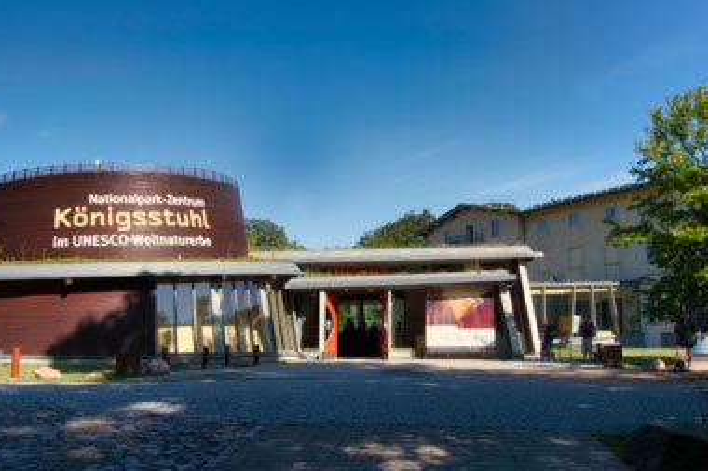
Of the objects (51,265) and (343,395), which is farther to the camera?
(51,265)

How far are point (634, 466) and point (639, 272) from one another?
95.2 feet

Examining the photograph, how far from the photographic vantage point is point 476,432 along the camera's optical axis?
7.88 metres

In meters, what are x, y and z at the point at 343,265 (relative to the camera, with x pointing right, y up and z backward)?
(-0.34, -1.24, -25.40)

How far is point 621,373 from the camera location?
14.8 metres

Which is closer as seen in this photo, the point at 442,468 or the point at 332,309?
the point at 442,468

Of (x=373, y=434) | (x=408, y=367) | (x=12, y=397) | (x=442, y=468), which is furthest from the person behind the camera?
(x=408, y=367)

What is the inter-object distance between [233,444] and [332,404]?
3.02 metres

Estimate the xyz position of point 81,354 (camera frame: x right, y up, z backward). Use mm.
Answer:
(-8549, -3801, -20407)

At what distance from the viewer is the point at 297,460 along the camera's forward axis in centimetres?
652

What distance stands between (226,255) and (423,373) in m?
11.0

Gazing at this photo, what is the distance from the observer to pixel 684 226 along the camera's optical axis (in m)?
14.7

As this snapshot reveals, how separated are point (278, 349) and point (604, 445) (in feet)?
52.9

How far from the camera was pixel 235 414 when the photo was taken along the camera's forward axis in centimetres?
937

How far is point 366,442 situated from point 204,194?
17997 mm

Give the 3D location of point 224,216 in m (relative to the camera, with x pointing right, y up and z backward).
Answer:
(-4.86, 0.67, -24.45)

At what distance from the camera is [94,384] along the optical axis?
13.6 metres

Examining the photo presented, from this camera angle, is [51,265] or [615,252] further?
[615,252]

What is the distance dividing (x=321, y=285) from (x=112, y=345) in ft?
22.8

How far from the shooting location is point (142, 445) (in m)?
7.23

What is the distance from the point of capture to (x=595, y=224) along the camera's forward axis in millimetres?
35333

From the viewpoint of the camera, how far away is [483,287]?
21.8 metres

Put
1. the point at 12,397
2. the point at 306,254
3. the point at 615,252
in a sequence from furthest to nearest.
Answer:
the point at 615,252 > the point at 306,254 > the point at 12,397
